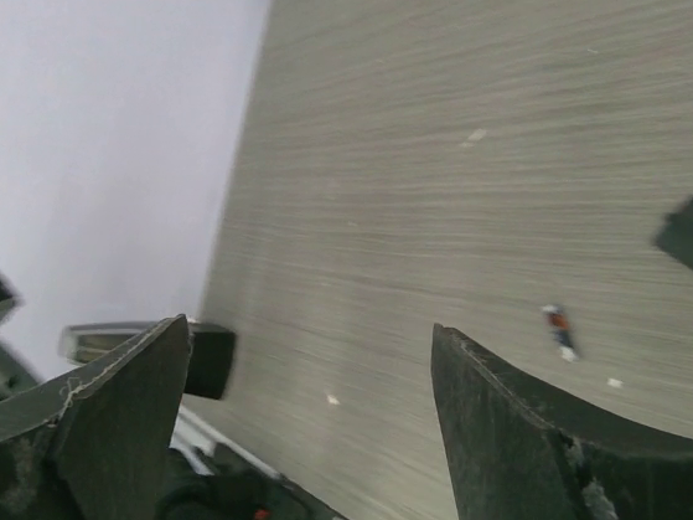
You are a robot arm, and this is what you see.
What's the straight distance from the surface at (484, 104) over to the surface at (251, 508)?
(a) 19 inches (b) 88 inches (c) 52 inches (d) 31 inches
a
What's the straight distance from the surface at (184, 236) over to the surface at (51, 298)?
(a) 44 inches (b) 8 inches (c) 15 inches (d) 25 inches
b
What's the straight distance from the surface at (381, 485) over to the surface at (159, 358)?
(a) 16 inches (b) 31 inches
a
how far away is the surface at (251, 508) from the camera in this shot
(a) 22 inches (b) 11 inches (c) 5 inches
a
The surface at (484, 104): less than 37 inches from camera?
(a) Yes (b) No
a
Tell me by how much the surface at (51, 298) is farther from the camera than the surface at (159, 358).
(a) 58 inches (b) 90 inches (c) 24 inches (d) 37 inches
c
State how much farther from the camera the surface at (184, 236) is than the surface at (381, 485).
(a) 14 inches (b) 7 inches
a
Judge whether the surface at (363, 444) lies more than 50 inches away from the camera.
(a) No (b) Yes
a
